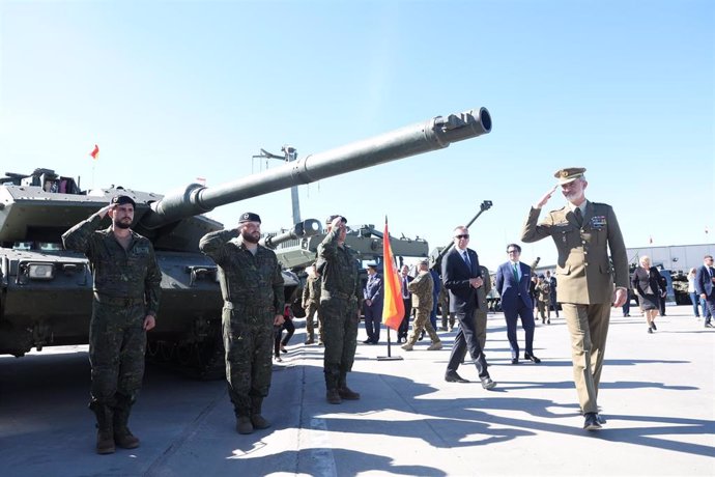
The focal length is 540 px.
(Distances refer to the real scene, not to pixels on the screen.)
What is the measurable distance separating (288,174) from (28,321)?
2931 mm

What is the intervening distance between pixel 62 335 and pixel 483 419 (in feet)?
13.8

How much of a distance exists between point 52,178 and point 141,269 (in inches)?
131

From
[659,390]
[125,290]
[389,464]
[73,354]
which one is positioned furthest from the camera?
[73,354]

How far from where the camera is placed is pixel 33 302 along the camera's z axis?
4.91 metres

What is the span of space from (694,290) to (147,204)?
12990mm

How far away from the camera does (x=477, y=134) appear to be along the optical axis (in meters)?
3.49

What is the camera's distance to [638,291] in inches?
442

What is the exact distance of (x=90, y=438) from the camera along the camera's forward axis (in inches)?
169

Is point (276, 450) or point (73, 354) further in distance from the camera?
point (73, 354)

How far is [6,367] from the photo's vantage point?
8.29 m

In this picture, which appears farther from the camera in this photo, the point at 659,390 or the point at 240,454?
the point at 659,390

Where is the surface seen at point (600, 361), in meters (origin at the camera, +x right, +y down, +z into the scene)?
(1.79, 0.90, 4.00)

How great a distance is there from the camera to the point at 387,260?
8.23 meters

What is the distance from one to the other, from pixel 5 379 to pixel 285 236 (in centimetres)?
423

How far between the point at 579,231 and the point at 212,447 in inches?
124

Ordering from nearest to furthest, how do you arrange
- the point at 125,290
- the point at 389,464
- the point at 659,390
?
1. the point at 389,464
2. the point at 125,290
3. the point at 659,390

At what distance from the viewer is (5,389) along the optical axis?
21.2ft

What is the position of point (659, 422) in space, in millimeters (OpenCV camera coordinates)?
(2213, 1348, 3979)

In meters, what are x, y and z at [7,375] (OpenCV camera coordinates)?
(-4.80, 1.89, 7.46)

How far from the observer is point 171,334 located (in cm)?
641

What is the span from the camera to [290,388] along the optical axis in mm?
6215

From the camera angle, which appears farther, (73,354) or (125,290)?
(73,354)
